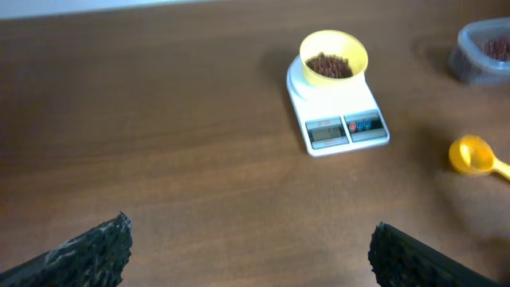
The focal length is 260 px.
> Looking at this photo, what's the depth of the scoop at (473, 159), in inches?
17.3 inches.
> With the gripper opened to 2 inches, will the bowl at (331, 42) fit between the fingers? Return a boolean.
False
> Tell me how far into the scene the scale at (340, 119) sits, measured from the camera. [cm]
46.5 centimeters.
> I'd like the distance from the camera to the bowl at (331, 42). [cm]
48.9 centimeters.
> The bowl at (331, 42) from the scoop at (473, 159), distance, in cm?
32.2 centimeters.
